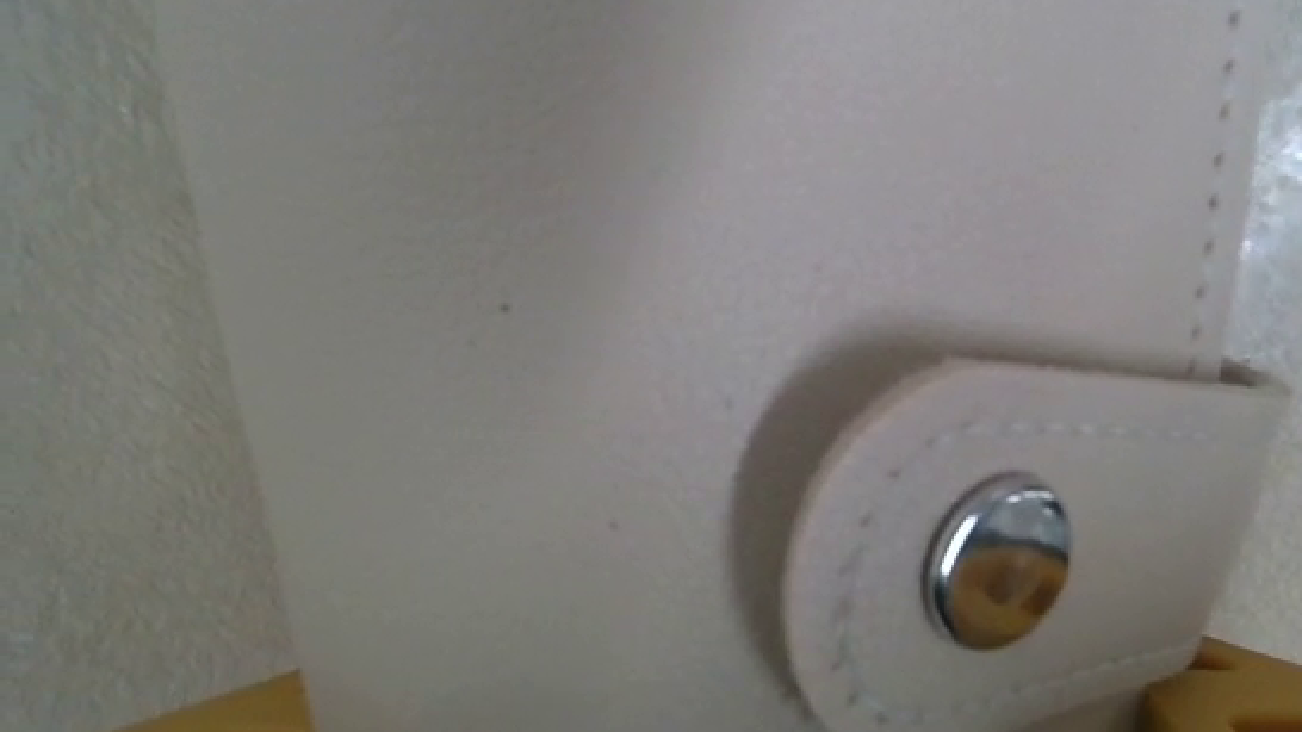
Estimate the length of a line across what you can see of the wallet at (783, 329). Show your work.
True size ≈ 6.1 cm
Edge pixels: (225, 329), (1224, 329)
Size in the image = 1224 − 225 = 999 px
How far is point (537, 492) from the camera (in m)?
0.05
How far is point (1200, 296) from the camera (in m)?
0.06
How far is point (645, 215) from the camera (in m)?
0.05
